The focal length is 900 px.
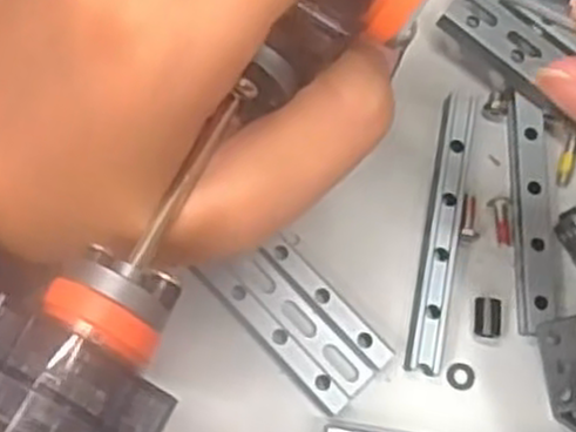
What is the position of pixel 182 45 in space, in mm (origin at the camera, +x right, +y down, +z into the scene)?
(-18, -29, 148)

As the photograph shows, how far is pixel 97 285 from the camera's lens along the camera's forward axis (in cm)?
16.3

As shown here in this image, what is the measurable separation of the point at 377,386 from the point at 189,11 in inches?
5.37

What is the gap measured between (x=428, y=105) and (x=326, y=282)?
0.06 metres

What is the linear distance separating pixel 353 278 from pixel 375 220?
0.02 meters

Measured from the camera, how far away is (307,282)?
24.9 centimetres

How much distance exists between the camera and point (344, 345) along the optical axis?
25.1 cm

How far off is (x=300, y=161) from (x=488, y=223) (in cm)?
10.0

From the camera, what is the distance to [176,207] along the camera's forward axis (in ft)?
0.58

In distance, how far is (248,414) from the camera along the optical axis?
0.814ft

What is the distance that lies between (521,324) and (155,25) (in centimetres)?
15.2

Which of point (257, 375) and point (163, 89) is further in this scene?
point (257, 375)

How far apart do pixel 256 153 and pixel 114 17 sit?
0.04 m

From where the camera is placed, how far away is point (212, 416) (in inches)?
9.73

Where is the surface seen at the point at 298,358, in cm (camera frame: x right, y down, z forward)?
(0.2, 3.7, 24.4)

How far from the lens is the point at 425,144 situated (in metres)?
0.27

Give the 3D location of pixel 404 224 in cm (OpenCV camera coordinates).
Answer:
(3.3, 0.2, 26.5)

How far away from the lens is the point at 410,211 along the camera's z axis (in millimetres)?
265

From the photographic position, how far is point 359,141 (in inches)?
7.27
